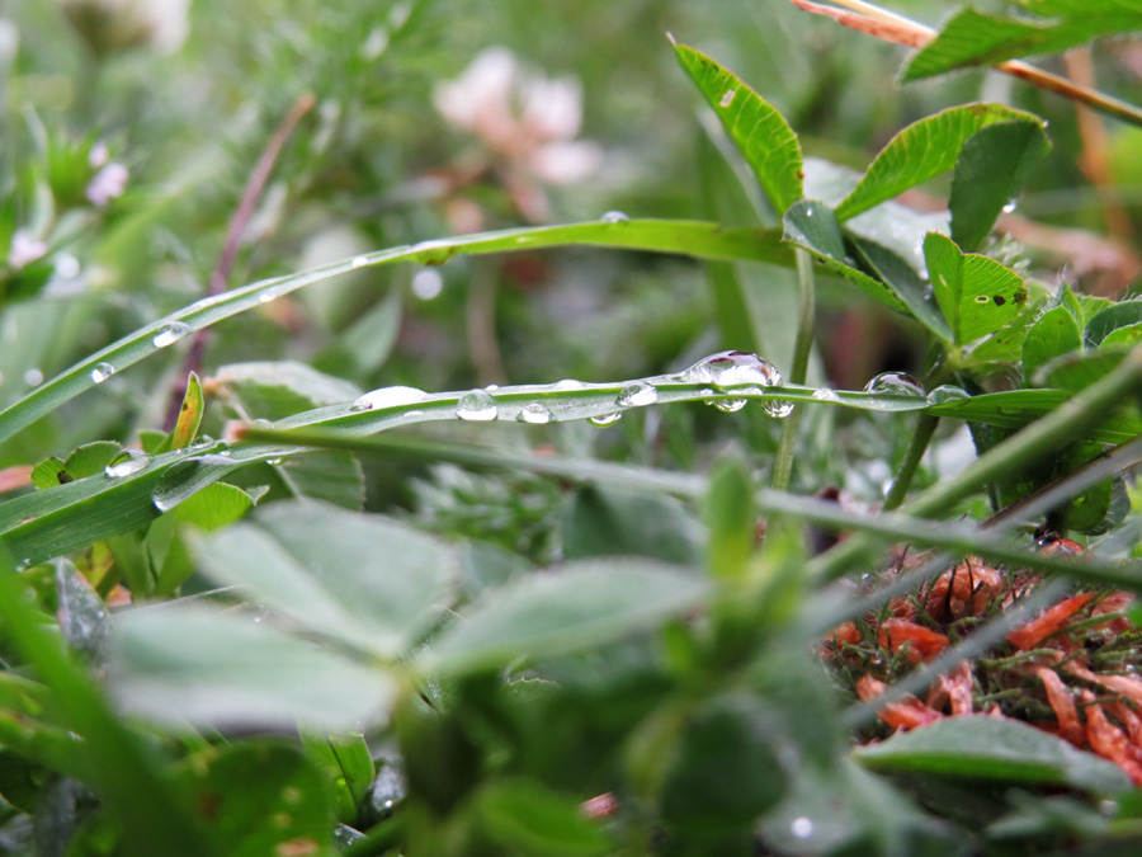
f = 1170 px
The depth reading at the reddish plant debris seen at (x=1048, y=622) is 7.4 cm.
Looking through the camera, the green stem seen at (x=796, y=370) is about 9.3 cm away.
